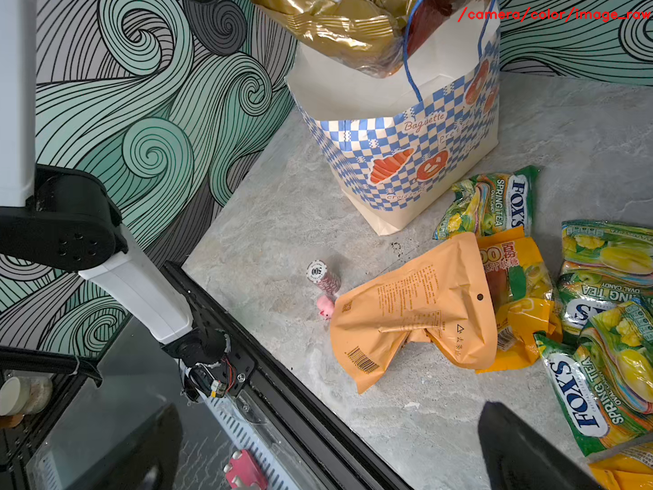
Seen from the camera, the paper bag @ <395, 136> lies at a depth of 0.350 meters.
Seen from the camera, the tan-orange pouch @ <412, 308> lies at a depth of 0.426 meters.
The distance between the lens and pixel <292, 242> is 0.666 meters.
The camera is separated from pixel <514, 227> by 0.442 meters.
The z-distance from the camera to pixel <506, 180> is 0.480 meters.
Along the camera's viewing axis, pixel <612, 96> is 0.514 meters out.
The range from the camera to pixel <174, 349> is 0.500 meters.
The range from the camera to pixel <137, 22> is 0.584 meters.
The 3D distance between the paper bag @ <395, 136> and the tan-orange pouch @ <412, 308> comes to 0.219 meters.
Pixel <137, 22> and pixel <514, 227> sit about 0.752 meters from each other.
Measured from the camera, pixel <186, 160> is 0.753 meters away.
